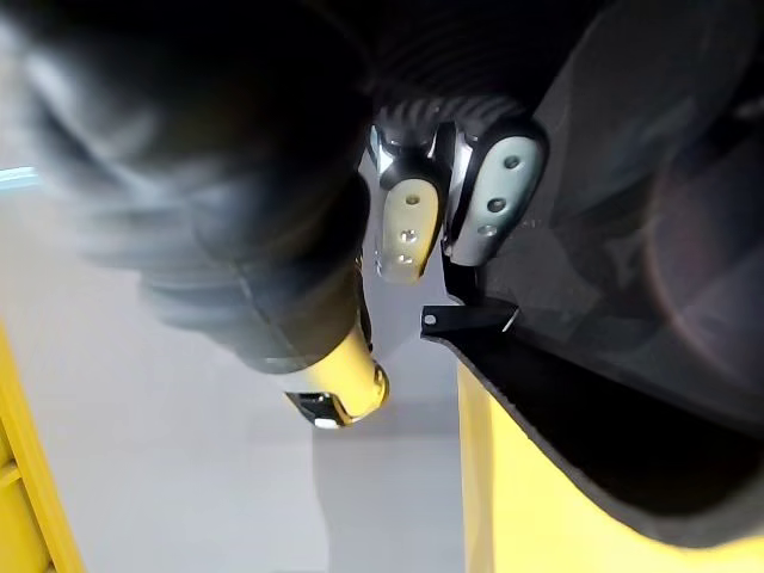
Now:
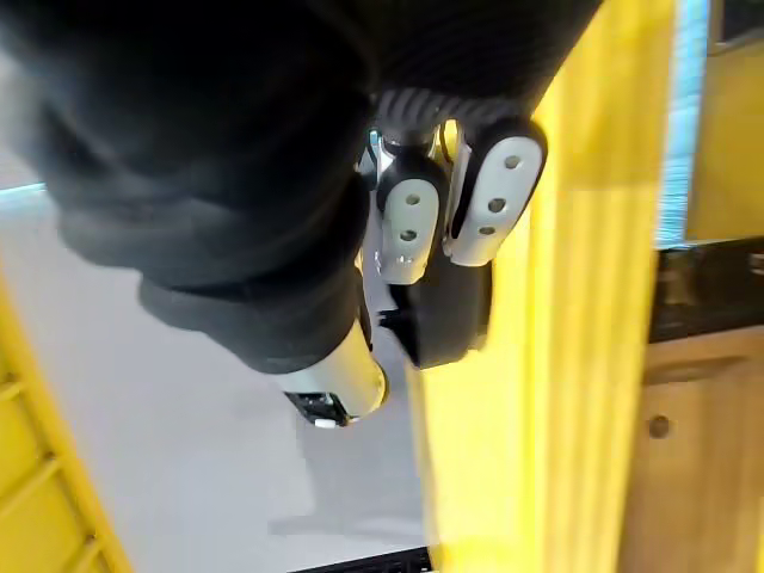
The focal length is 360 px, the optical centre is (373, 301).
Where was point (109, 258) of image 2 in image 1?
on the gripper
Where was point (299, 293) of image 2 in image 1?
on the gripper
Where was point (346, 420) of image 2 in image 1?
on the gripper
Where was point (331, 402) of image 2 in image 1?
on the gripper
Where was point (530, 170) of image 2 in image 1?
on the gripper
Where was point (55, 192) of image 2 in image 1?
on the gripper
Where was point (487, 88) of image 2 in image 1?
on the gripper
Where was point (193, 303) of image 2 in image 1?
on the gripper
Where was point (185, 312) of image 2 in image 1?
on the gripper
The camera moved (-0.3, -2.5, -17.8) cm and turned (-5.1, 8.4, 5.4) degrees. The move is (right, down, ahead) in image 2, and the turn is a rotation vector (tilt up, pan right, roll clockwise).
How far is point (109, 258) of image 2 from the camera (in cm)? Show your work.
In image 1: it moves with the camera, so can't triangulate
Depth by eye ≈ 6.2 cm
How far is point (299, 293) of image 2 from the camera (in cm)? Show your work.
In image 1: it moves with the camera, so can't triangulate
Depth by eye ≈ 7.3 cm
